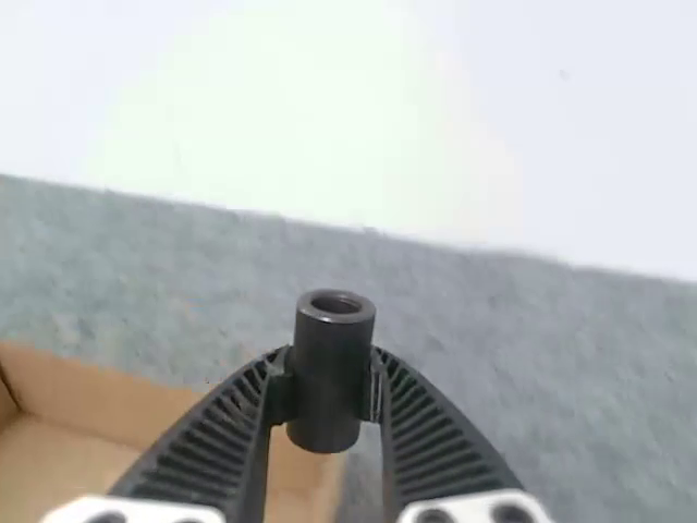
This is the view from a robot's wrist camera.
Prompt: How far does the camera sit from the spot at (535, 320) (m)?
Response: The camera is 0.292 m from the spot at (535, 320).

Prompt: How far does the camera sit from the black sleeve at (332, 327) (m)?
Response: The camera is 0.107 m from the black sleeve at (332, 327).

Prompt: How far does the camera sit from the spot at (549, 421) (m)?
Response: The camera is 0.237 m from the spot at (549, 421).

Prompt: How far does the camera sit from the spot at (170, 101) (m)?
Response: The camera is 0.303 m from the spot at (170, 101).

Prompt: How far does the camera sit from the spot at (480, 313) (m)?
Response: The camera is 0.292 m from the spot at (480, 313).

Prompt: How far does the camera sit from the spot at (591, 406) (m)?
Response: The camera is 0.246 m from the spot at (591, 406).

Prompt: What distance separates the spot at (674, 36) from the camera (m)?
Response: 0.250 m.

